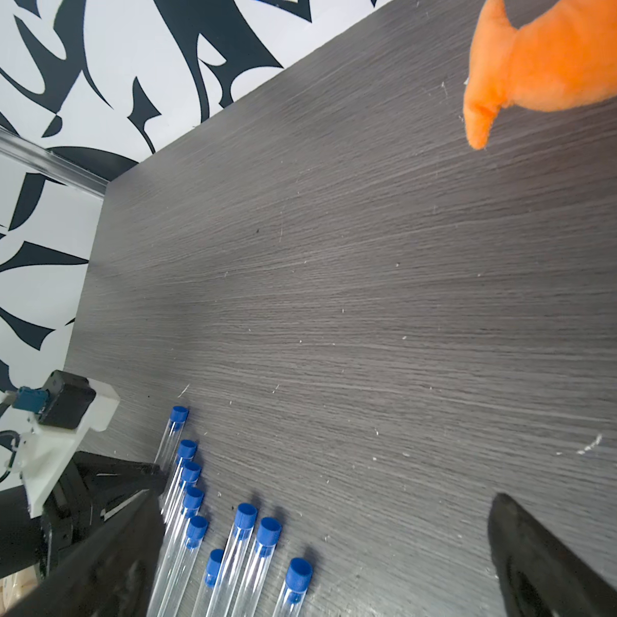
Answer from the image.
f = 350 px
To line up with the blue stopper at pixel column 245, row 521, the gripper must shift left.
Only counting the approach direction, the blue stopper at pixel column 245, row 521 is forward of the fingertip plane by 105 mm.
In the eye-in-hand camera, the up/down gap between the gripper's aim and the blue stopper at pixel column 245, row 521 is 162 mm down.
